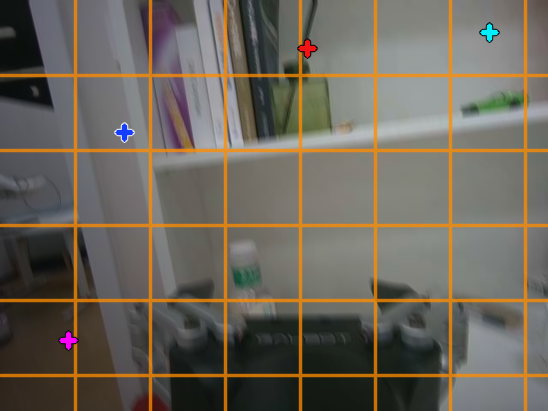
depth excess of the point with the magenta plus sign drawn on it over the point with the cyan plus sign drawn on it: 164.2 cm
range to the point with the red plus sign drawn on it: 63.1 cm
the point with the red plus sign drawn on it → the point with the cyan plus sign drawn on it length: 34.4 cm
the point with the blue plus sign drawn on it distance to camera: 66.6 cm
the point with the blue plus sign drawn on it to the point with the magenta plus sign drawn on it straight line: 219.5 cm
